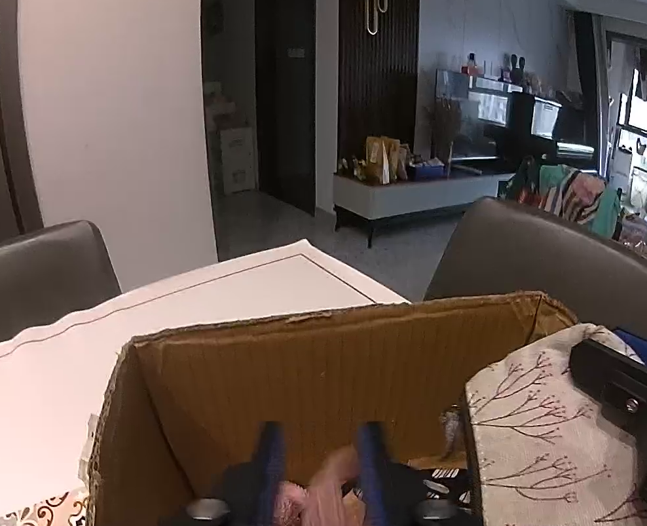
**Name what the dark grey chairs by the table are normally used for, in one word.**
Sitting

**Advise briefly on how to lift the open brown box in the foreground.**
Support it from underneath with both sides held

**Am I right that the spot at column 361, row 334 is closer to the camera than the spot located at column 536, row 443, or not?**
no

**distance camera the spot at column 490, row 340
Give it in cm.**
22.0 cm.

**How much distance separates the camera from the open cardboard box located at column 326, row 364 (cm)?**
Its depth is about 20.0 cm.

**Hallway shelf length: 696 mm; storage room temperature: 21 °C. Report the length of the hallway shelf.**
696 mm

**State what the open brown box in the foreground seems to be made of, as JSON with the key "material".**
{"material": "cardboard"}

